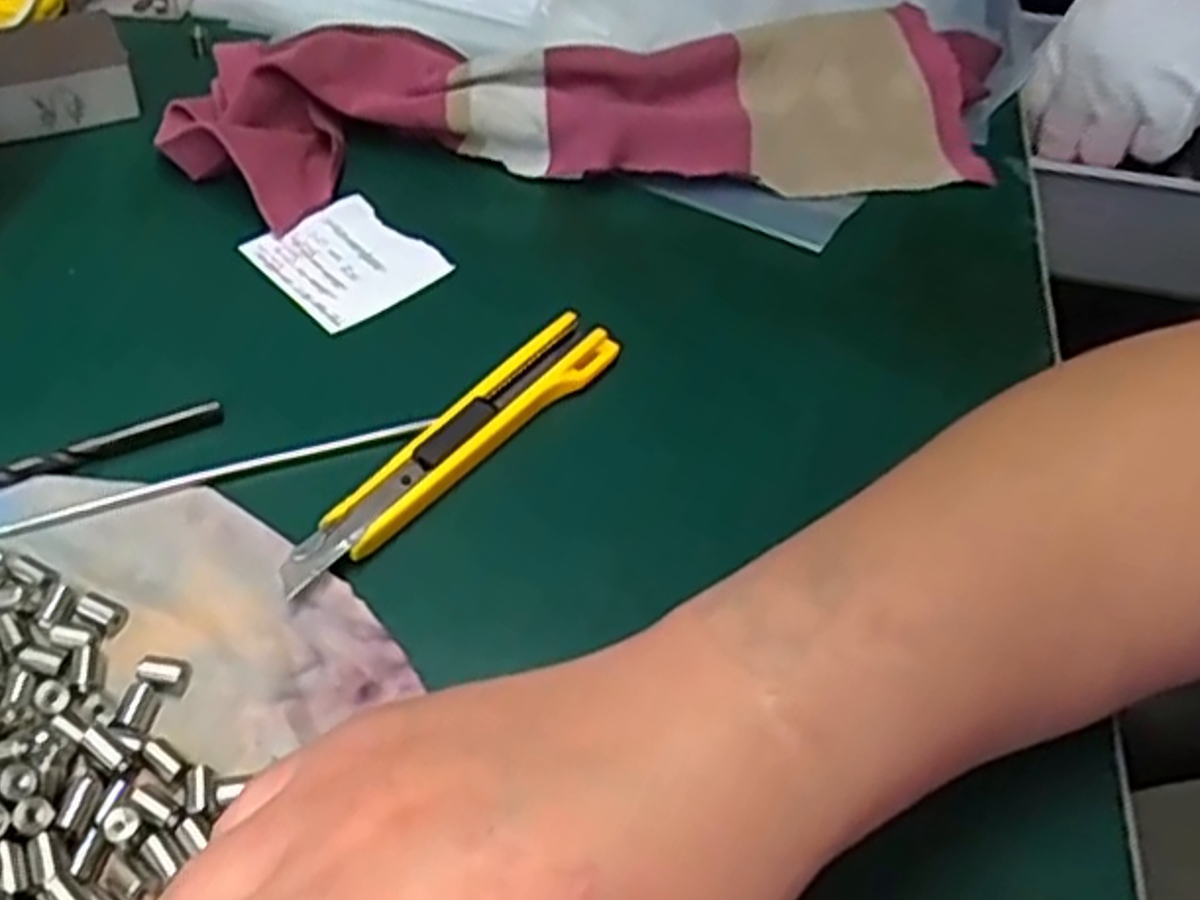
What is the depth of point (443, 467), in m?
0.318
